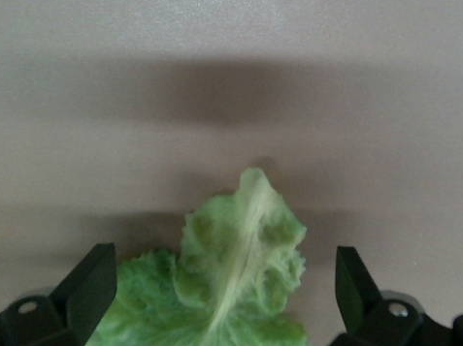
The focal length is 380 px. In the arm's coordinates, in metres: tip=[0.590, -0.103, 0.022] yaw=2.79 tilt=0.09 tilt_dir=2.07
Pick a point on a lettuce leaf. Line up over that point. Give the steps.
Lettuce leaf: at (232, 282)
Where the gripper would land: (228, 241)
Offset right in the image ≈ 0.001 m
Offset up in the image ≈ -0.021 m
Image right, in the arm's axes = (cos(yaw), sin(yaw)) = (cos(2.79), sin(2.79)) = (-0.939, 0.344)
Image up, in the arm's axes = (-sin(yaw), cos(yaw)) = (-0.344, -0.939)
Move = offset right × image right + offset up × image up = 0.001 × (-0.939, 0.344) + (-0.021) × (-0.344, -0.939) = (0.006, 0.020) m
Goal = tip + move = (0.590, -0.103) + (0.006, 0.020) = (0.596, -0.083) m
Length of the move = √(0.006² + 0.020²) = 0.021 m
Lined up before the move (within 0.02 m)? 0.021 ≥ 0.02, so no
